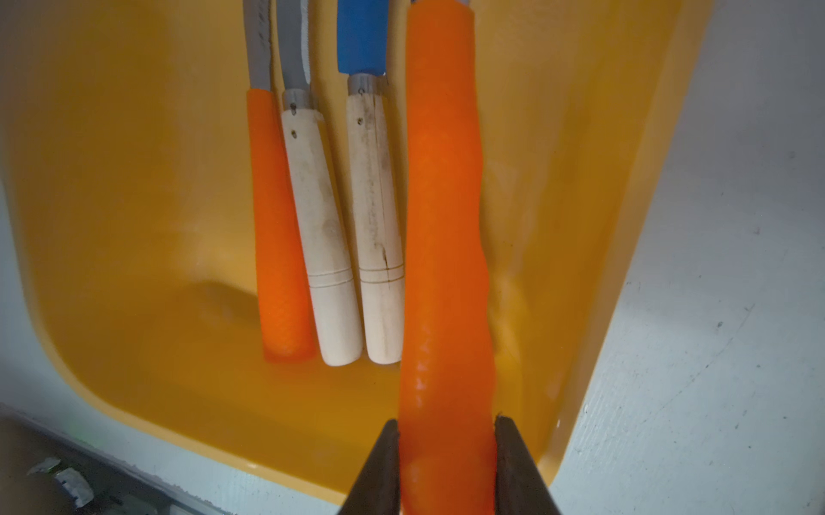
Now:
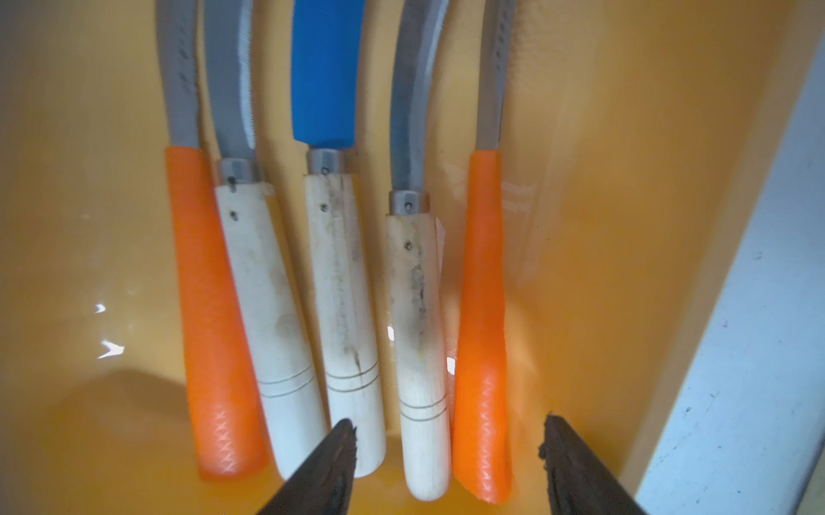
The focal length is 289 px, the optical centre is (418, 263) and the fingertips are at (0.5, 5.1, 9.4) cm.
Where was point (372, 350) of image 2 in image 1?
[398, 252]
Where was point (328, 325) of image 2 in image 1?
[362, 223]
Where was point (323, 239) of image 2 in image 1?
[359, 148]
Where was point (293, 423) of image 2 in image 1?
[334, 313]
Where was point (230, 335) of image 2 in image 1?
[288, 240]
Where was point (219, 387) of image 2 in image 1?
[281, 283]
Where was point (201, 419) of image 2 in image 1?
[267, 308]
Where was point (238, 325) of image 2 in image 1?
[294, 231]
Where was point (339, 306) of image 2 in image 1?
[370, 206]
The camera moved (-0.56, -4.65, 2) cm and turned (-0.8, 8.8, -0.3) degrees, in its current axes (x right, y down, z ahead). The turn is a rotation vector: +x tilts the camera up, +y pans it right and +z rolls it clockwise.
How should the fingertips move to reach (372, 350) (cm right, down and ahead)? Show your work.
Same point in image 1: (398, 252)
Lens distortion: small
With the camera's turn undone = (398, 252) rotated by (0.8, -8.8, 0.3) degrees = (353, 247)
Parallax in y = 247 - 350 = -103 px
Pixels from centre = 247 - 263 = -16 px
Depth = (focal length * move down - pixels from centre * move ahead) / parallax = (289 * (-4.65) - (-16) * 2) / (-103) = (-1343.85 - (-32)) / (-103) = -1311.85 / (-103) = 12.7 cm
Right of the camera ≈ -2.0 cm
Down from the camera ≈ 3.6 cm
Offset = (right, down, depth) - fingertips = (-2.0, 3.6, 12.7) - (0.5, 5.1, 9.4) = (-2.5, -1.5, 3.3) cm
Between the fingers? no
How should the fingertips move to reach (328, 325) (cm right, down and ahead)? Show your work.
Same point in image 1: (362, 223)
Lens distortion: small
With the camera's turn undone = (362, 223) rotated by (0.8, -8.8, 0.3) degrees = (314, 217)
Parallax in y = 217 - 325 = -108 px
Pixels from centre = 217 - 263 = -46 px
Depth = (focal length * move down - pixels from centre * move ahead) / parallax = (289 * (-4.65) - (-46) * 2) / (-108) = (-1343.85 - (-92)) / (-108) = -1251.85 / (-108) = 11.6 cm
Right of the camera ≈ -3.6 cm
Down from the camera ≈ 2.3 cm
Offset = (right, down, depth) - fingertips = (-3.6, 2.3, 11.6) - (0.5, 5.1, 9.4) = (-4.1, -2.8, 2.2) cm
Between the fingers? no
